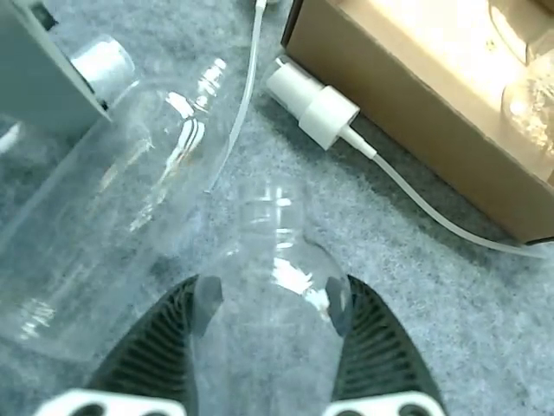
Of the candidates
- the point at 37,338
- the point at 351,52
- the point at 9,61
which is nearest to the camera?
the point at 9,61

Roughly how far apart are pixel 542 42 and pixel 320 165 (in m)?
0.158

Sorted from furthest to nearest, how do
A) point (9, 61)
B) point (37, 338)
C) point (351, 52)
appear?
point (351, 52) → point (37, 338) → point (9, 61)

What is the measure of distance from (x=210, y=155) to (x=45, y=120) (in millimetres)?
60

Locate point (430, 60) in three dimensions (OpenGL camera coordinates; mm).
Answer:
(75, 78, -205)

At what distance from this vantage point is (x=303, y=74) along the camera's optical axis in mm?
166

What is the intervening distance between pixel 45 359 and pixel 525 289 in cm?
19.9

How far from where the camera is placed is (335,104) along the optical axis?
0.526ft

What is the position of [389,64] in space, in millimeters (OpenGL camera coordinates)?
(40, 55, -151)

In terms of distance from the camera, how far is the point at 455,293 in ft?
0.566

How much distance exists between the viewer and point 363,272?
165 millimetres

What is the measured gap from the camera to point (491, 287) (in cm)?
17.7

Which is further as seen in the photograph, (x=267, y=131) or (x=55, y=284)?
(x=267, y=131)

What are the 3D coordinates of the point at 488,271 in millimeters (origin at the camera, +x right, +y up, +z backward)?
(92, -29, -179)

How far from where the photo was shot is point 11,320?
0.134m

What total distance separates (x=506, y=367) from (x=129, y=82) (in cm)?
20.1

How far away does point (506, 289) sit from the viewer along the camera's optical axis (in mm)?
179

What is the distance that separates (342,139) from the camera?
181mm

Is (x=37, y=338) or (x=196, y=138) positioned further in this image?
(x=196, y=138)

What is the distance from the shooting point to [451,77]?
20.5cm

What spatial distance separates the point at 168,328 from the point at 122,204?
7.1 centimetres

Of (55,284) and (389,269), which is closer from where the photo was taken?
(55,284)

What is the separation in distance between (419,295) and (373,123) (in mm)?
82
